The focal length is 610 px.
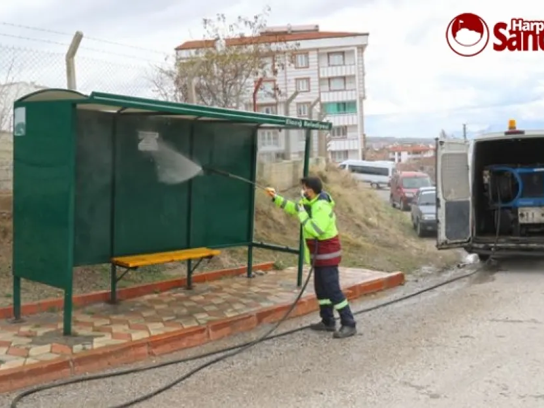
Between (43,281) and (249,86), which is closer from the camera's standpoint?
(43,281)

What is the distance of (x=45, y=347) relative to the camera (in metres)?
5.37

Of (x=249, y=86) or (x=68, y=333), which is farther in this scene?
(x=249, y=86)

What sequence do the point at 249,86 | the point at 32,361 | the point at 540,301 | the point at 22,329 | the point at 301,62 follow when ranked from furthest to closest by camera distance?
1. the point at 301,62
2. the point at 249,86
3. the point at 540,301
4. the point at 22,329
5. the point at 32,361

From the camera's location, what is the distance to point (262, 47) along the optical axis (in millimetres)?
16328

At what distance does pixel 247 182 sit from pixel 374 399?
436 cm

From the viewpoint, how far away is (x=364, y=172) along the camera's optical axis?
145ft

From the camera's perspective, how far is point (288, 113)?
15.7 meters

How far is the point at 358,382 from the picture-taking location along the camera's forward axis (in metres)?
4.76

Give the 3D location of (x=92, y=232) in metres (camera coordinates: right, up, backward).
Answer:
(-2.00, -0.32, -6.91)

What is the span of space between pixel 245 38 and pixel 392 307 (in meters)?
10.7

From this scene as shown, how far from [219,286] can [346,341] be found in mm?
2522

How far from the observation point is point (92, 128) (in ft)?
22.1

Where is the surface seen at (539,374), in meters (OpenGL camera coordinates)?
(2.16, -1.37, -4.81)

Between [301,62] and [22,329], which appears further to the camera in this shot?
[301,62]

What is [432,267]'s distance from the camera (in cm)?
1119

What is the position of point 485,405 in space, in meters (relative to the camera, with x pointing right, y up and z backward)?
(1.49, -1.40, -4.18)

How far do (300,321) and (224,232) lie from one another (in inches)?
79.8

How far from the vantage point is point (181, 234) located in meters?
7.90

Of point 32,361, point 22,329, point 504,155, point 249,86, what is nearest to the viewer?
point 32,361

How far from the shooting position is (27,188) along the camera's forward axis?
19.8 feet

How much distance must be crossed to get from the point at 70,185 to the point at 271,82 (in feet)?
47.0

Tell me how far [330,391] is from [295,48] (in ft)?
49.4
